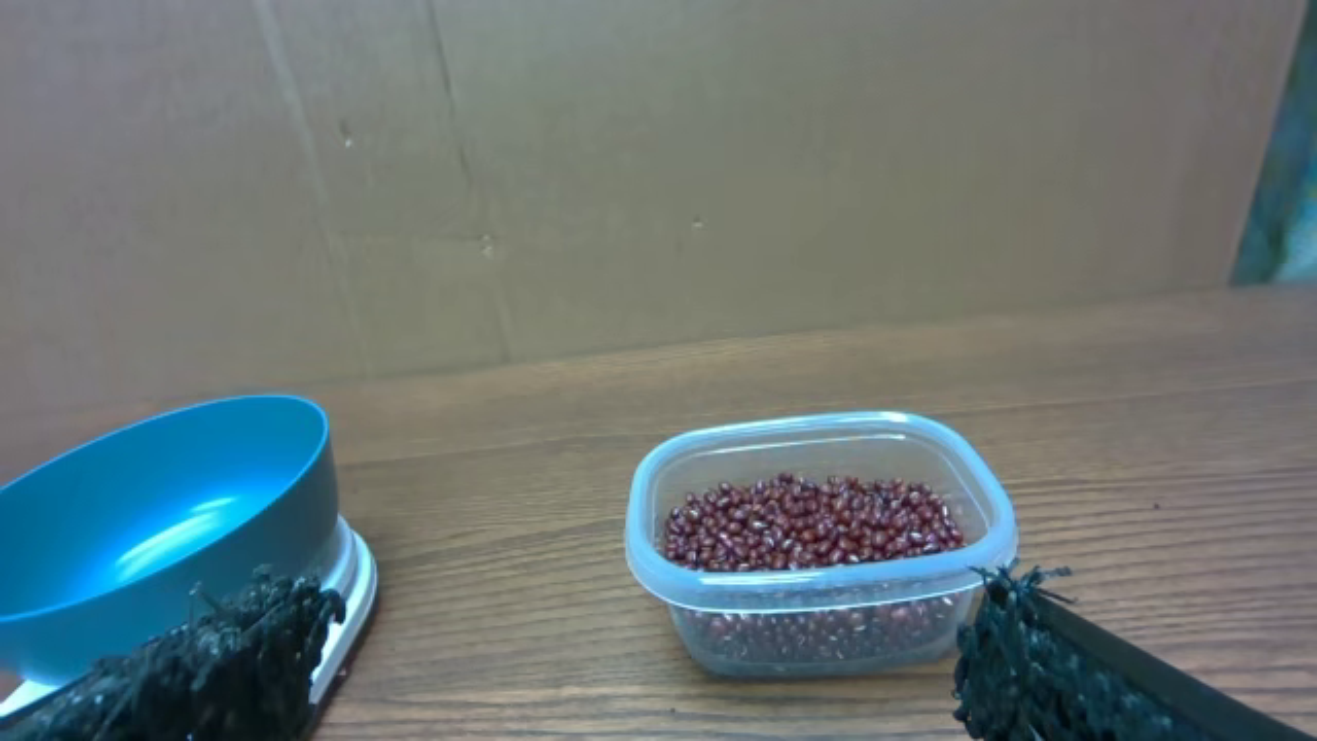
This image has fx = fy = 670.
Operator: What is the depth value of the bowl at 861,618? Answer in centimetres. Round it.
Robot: around 25 cm
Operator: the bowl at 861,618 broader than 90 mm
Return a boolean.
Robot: true
